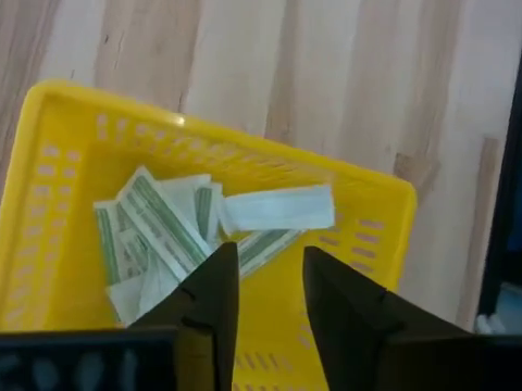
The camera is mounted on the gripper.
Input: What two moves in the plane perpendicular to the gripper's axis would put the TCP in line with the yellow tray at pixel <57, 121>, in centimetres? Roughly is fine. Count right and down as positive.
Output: [-7, -4]
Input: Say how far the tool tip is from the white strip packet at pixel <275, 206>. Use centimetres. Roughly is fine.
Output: 6
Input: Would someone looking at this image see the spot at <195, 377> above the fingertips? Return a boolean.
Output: False
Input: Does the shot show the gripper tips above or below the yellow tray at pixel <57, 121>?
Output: Below
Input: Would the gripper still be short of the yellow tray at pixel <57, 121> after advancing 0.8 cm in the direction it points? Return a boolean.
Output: True
